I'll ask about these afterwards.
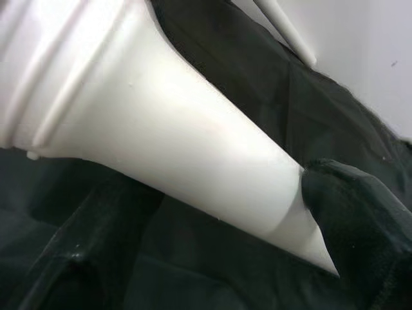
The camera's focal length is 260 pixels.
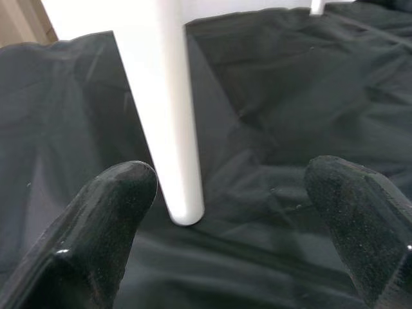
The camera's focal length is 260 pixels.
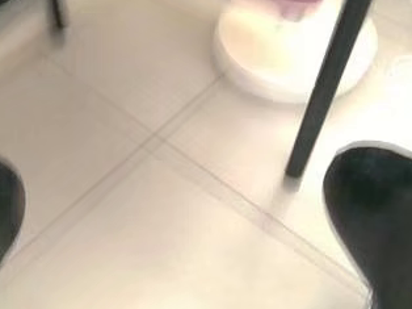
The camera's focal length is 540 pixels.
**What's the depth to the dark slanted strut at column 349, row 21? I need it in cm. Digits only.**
62.0

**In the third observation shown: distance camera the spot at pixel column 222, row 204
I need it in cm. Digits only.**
87.8

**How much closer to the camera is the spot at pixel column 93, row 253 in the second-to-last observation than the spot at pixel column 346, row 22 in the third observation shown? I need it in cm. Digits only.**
56.2

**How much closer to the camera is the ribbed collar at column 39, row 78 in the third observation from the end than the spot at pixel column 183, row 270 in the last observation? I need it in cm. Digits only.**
76.4

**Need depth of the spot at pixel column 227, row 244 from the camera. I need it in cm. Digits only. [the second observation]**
16.2

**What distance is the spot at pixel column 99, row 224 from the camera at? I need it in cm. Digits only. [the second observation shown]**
6.4

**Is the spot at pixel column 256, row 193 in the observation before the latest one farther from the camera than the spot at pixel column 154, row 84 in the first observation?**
Yep.

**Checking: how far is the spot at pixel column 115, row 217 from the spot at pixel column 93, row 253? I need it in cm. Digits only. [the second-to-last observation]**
1.1

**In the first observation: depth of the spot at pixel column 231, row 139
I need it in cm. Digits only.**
7.5

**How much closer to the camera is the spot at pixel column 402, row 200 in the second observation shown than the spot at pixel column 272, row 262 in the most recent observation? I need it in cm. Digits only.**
76.8

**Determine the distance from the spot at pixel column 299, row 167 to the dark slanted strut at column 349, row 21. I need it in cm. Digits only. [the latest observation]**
30.8

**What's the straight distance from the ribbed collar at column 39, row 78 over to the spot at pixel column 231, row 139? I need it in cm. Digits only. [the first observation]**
4.8

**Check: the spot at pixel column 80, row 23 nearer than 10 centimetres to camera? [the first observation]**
Yep.

